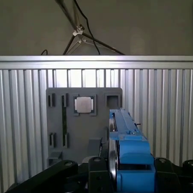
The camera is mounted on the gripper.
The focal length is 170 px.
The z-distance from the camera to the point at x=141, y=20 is 126 cm.
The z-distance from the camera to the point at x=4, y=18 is 132 cm.
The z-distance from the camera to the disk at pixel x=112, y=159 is 12 cm.
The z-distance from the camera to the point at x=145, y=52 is 126 cm.
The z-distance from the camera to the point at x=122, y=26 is 127 cm.
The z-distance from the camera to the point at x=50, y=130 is 47 cm.
